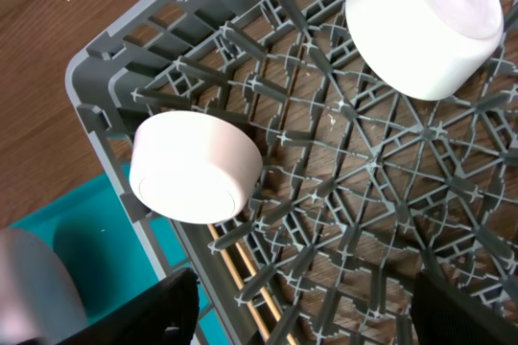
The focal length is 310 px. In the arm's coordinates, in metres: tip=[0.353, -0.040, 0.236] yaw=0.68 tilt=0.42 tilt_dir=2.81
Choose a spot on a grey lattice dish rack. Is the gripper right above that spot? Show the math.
Grey lattice dish rack: pixel (408, 182)
Where the gripper would land: (357, 187)
Offset right in the image ≈ 0.050 m
Offset up in the image ≈ 0.006 m
Image right, in the arm's axes = (cos(yaw), sin(yaw)) = (cos(0.68), sin(0.68)) = (0.778, 0.629)
Image up, in the arm's axes = (-sin(yaw), cos(yaw)) = (-0.629, 0.778)
Move = offset right * image right + offset up * image up = 0.050 * (0.778, 0.629) + 0.006 * (-0.629, 0.778) = (0.035, 0.036) m
Goal = tip + move = (0.353, -0.040) + (0.035, 0.036) = (0.388, -0.004) m
Distance to move = sqrt(0.035^2 + 0.036^2) = 0.050 m
Lined up (within 0.02 m)? 0.050 >= 0.02, so no
